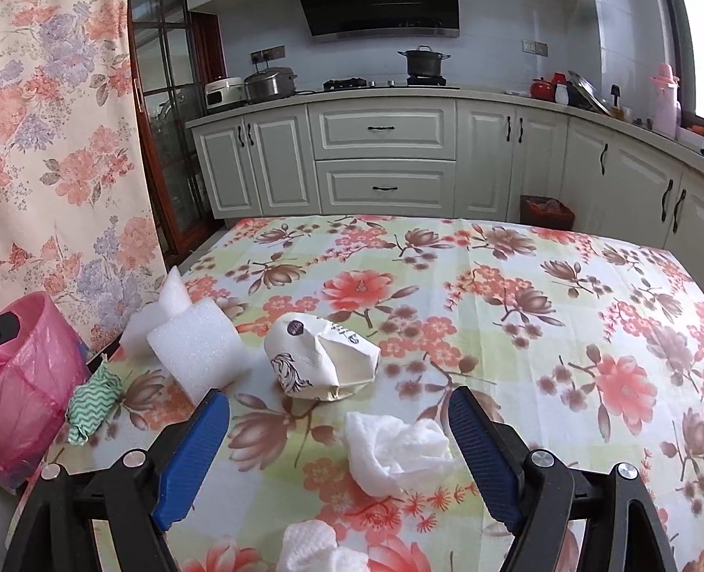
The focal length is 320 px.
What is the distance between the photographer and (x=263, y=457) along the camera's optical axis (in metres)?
0.198

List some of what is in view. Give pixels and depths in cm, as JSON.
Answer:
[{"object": "crumpled white tissue", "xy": [393, 457], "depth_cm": 15.5}]

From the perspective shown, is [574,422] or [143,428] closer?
[574,422]

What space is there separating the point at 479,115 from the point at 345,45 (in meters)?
1.010

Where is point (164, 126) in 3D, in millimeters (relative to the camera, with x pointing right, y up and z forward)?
(-1202, 1075, 1681)

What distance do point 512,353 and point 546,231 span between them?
0.921 ft

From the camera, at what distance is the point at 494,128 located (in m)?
1.337

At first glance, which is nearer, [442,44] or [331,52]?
[442,44]

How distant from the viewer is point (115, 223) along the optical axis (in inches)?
21.84

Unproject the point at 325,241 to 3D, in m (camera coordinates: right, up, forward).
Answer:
(-0.037, 0.062, 0.449)

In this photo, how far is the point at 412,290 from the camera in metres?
0.337

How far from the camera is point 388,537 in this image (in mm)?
147

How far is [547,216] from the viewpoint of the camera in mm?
1272

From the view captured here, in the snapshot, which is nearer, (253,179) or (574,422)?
(574,422)

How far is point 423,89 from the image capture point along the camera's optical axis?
131.1 cm

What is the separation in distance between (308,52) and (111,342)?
6.718 feet

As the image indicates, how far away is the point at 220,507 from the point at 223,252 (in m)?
0.365

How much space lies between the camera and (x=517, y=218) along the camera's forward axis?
156.9 centimetres
